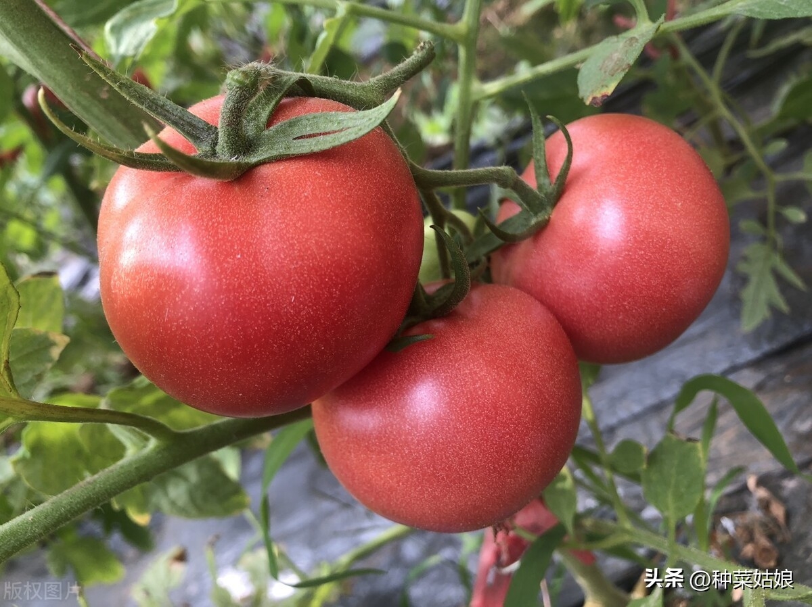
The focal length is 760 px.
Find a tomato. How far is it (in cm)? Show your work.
Pixel: (261, 270)
Opposite edges: (108, 319), (422, 219)
Span in the image = sqrt((422 - 108)^2 + (319 - 219)^2) = 330 px
True span ≈ 7.3 cm
Depth = focal length * true span / span in the image = 760 * 7.3 / 330 = 16.8 cm
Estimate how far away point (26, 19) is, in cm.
21.6
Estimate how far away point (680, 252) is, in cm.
21.6
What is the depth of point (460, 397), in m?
0.202
